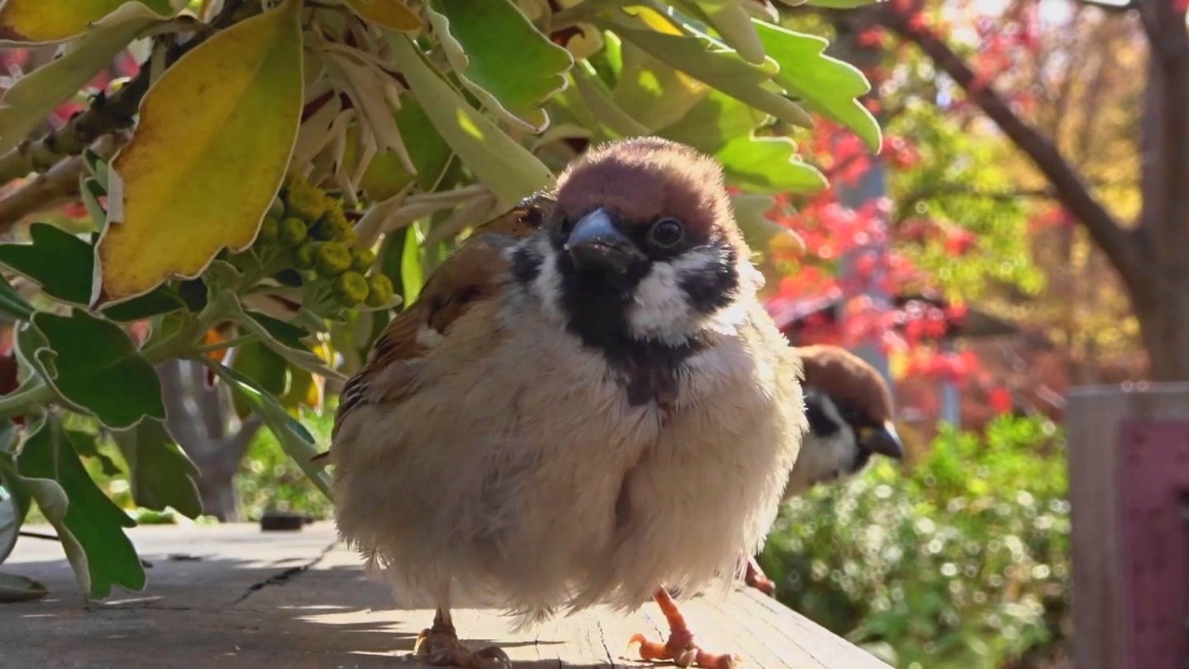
Do you think the green leaf at pixel <714, 69> or the fluffy sparrow at pixel <837, 426> is closer to the camera?
=> The closer one is the green leaf.
